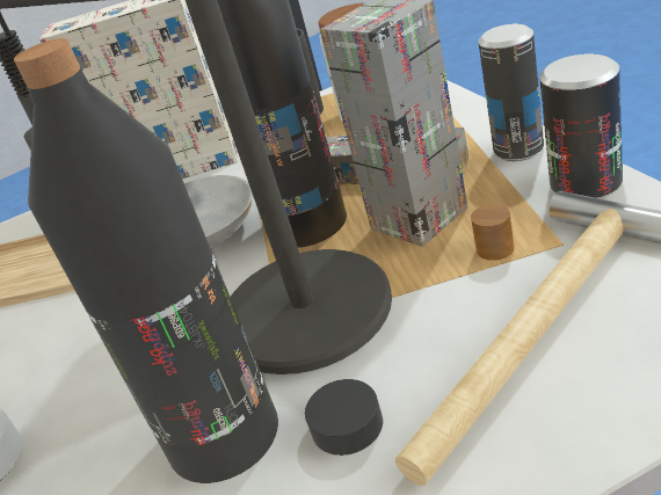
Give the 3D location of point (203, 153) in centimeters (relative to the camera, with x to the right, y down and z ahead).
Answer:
(-16.2, -12.0, 91.8)

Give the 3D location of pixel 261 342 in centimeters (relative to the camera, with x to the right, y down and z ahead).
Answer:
(-5.8, 7.9, 60.7)

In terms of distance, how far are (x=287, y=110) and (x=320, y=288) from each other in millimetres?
163

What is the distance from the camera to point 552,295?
0.56m

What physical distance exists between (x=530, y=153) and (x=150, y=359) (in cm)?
47.7

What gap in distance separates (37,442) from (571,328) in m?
0.44

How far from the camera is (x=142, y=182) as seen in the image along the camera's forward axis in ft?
1.31

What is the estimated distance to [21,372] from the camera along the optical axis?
678 millimetres

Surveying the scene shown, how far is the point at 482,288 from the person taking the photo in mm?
620

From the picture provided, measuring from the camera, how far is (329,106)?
39.60 inches

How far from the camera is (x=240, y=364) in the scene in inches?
19.39

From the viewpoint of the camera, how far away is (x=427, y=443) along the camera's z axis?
47.2 cm

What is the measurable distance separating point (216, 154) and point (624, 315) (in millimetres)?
546

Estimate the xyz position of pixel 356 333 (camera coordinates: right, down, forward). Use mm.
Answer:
(21, 69, 589)

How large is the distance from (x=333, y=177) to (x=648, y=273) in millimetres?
300

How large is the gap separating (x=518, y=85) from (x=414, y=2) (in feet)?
0.54

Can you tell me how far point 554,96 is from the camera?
2.076 ft

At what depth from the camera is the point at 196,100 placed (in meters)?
0.88
